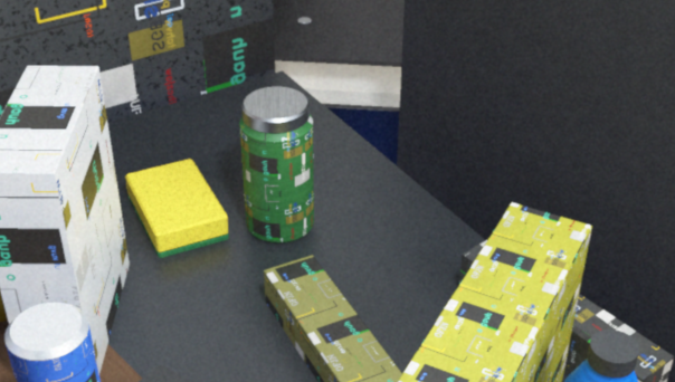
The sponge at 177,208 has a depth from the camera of 0.930m.
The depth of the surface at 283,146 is 0.865m.
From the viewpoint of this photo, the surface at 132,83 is 1.143m away.
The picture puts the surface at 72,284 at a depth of 0.724m.
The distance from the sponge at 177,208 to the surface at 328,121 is 0.244m.
